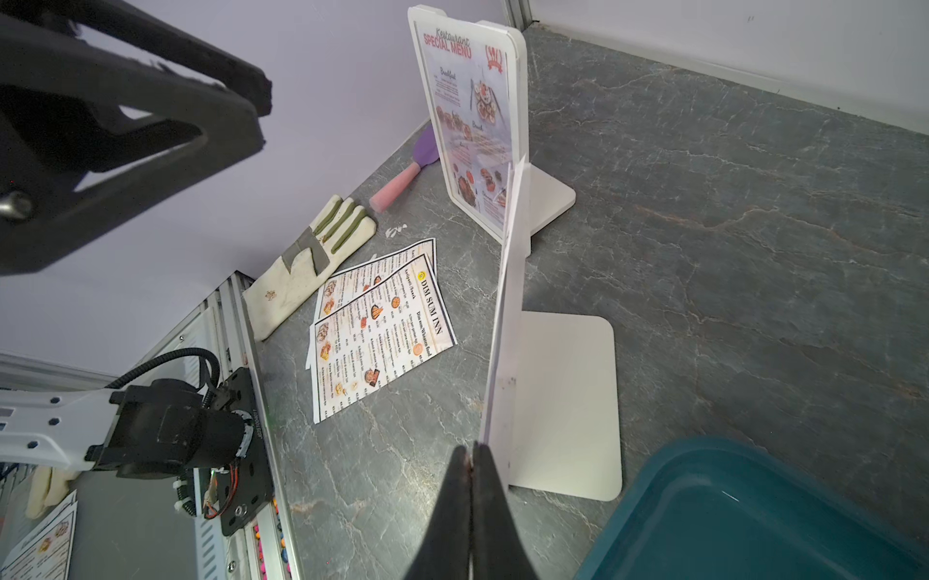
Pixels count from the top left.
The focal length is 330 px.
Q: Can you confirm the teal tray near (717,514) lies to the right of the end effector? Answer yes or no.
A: yes
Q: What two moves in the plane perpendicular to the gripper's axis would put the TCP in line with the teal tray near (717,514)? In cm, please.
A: right by 18.0 and down by 15.8
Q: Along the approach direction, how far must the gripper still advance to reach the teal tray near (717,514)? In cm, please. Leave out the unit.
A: 7.9
